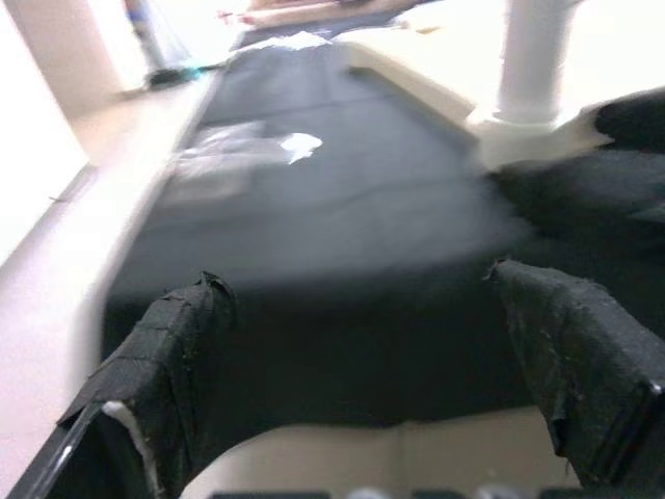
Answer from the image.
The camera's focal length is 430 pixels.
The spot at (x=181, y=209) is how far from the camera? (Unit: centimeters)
That's 28.0 cm.
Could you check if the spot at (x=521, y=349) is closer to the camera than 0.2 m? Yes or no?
Yes.
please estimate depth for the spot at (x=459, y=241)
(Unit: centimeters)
The spot at (x=459, y=241) sits about 23.7 cm away.
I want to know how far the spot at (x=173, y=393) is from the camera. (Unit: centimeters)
I'd estimate 7.1 cm.
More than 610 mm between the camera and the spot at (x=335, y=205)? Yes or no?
No.
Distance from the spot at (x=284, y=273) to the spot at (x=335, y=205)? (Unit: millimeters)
Estimated: 74 mm.
